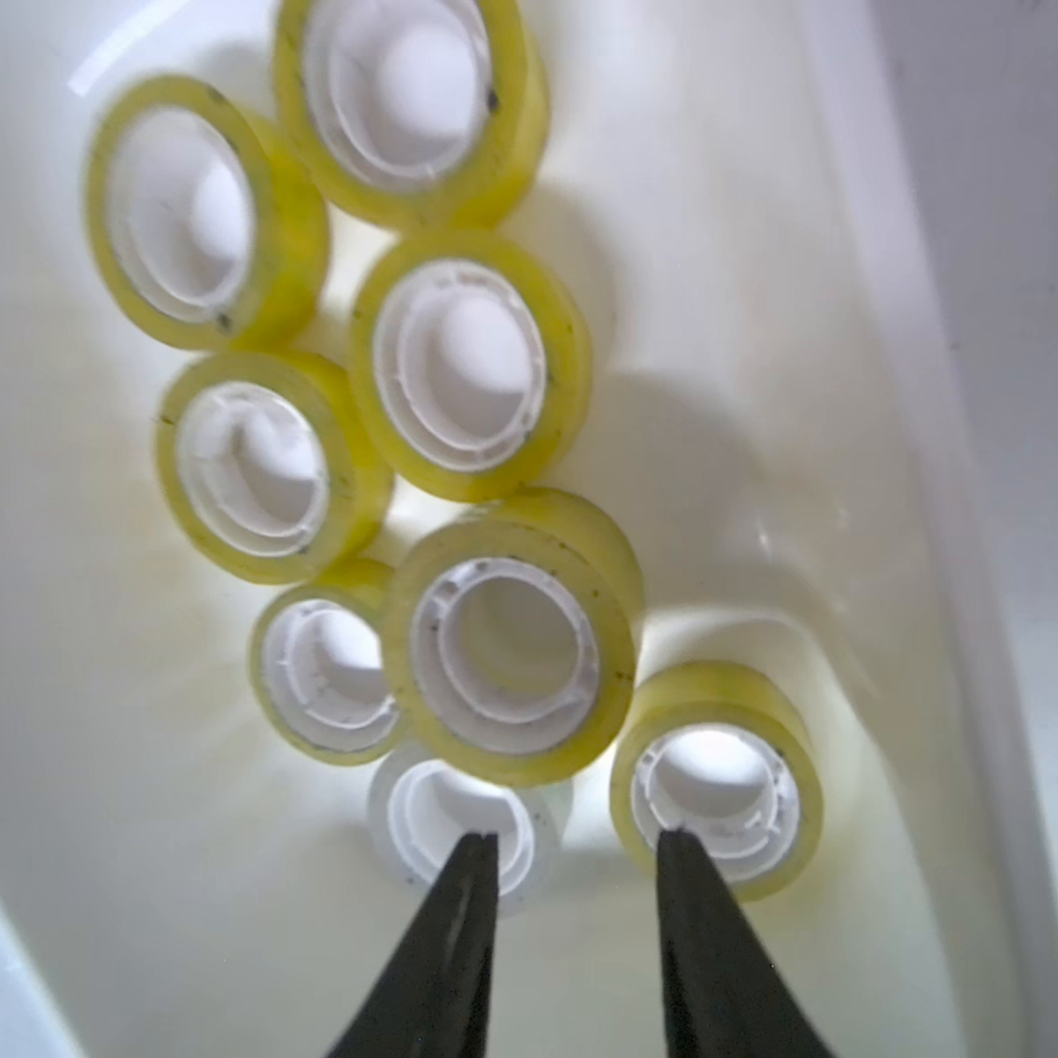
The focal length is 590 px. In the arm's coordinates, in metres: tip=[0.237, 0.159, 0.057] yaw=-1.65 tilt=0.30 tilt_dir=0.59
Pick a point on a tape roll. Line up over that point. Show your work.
Tape roll: pixel (207, 211)
Going straight down, the gripper lands at: (600, 734)
Offset right in the image ≈ -0.086 m
Offset up in the image ≈ 0.102 m
Image right, in the arm's axes = (cos(yaw), sin(yaw)) = (cos(-1.65), sin(-1.65)) = (-0.079, -0.997)
Image up, in the arm's axes = (-sin(yaw), cos(yaw)) = (0.997, -0.079)
Move = offset right × image right + offset up × image up = -0.086 × (-0.079, -0.997) + 0.102 × (0.997, -0.079) = (0.108, 0.078) m
New position = tip + move = (0.237, 0.159) + (0.108, 0.078) = (0.345, 0.237) m
Distance to move = √(0.108² + 0.078²) = 0.133 m
Lined up before moving (within 0.02 m)? 0.133 ≥ 0.02, so no
